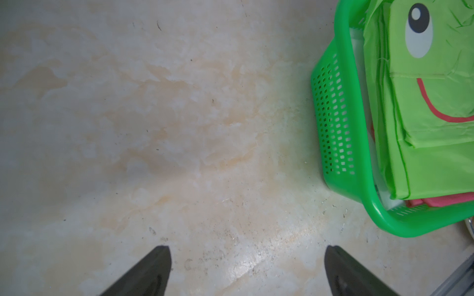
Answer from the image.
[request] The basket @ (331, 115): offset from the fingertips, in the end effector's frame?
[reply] 0.114 m right, 0.035 m up, 0.147 m forward.
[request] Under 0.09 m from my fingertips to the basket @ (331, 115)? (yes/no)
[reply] No.
